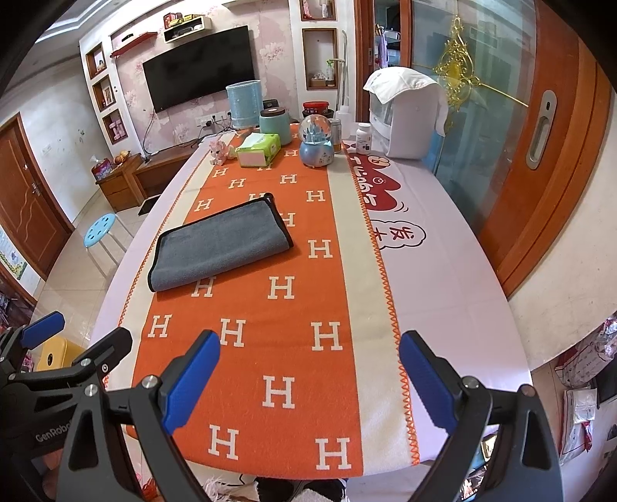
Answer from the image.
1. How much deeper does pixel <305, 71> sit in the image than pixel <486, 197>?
1.075 metres
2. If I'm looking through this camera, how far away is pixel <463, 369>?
0.280 metres
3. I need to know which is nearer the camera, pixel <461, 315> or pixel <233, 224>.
pixel <461, 315>
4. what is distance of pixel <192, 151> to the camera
1.837 metres
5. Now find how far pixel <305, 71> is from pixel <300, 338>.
2.158 metres
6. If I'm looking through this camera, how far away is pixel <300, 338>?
0.338 metres
